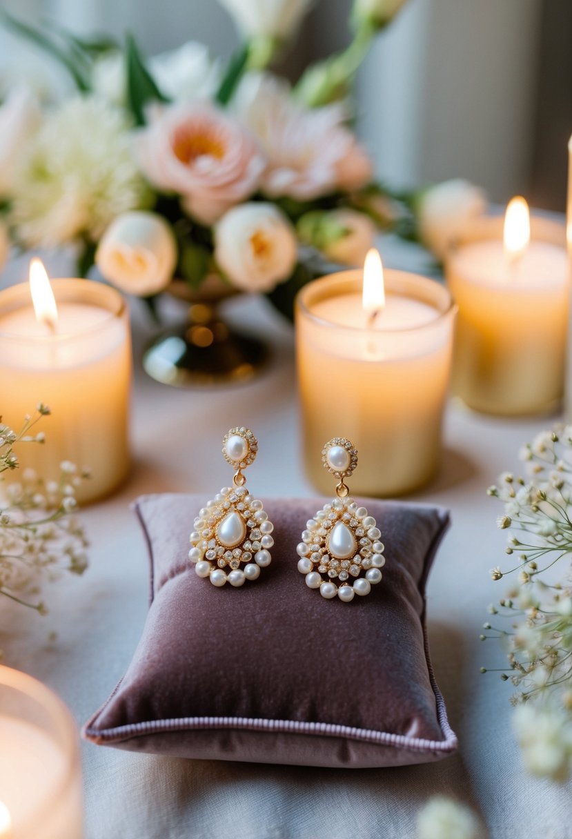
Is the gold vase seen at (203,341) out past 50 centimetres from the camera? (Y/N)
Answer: Y
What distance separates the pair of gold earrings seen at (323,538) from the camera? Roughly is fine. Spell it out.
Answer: forty-eight centimetres
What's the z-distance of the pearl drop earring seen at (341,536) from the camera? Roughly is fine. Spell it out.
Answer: forty-eight centimetres
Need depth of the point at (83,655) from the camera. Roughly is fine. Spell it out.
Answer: fifty-one centimetres
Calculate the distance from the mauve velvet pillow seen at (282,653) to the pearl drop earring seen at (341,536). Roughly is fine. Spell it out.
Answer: four centimetres
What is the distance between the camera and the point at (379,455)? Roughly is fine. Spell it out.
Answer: fifty-eight centimetres
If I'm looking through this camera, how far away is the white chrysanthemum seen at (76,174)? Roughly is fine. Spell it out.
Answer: sixty-three centimetres
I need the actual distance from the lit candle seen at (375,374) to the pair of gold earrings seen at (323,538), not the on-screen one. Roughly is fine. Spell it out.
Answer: ten centimetres
